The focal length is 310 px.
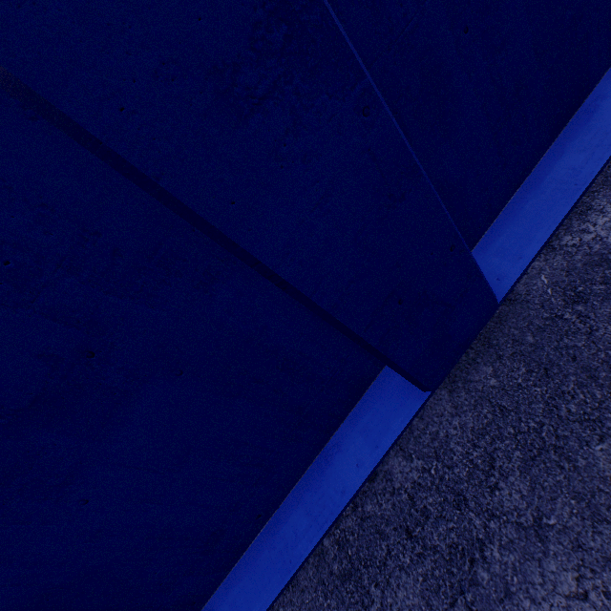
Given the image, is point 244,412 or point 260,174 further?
point 244,412

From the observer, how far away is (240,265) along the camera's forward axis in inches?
73.6

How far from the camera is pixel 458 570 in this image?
1.93 metres

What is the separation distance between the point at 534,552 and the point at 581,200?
259 cm

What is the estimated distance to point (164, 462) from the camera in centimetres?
214

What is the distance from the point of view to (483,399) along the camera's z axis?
2.29 m

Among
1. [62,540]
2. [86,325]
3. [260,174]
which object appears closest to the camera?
[260,174]

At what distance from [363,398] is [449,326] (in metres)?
1.10

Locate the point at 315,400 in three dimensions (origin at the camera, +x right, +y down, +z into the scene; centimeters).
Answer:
(9, 82, 264)

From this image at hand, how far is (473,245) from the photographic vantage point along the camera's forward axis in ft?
9.45

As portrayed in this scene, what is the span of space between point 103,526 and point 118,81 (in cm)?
262

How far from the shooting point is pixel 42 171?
1300 mm

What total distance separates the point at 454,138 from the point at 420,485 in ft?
8.59

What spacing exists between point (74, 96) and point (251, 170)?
22.4 inches

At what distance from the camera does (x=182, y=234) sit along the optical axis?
165 cm

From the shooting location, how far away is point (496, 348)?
240 centimetres

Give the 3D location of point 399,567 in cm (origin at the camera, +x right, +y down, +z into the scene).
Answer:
(66, 183, 214)

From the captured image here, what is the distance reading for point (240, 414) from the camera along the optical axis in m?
2.30

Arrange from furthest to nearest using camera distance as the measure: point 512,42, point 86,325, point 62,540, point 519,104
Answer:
point 519,104 > point 512,42 > point 62,540 > point 86,325

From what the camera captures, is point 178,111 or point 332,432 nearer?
point 178,111

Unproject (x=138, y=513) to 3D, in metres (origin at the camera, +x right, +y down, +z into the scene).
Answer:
(-1.20, 1.49, 2.20)

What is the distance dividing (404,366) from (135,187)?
1.98 meters

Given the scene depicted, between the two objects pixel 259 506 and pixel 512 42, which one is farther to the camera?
pixel 259 506
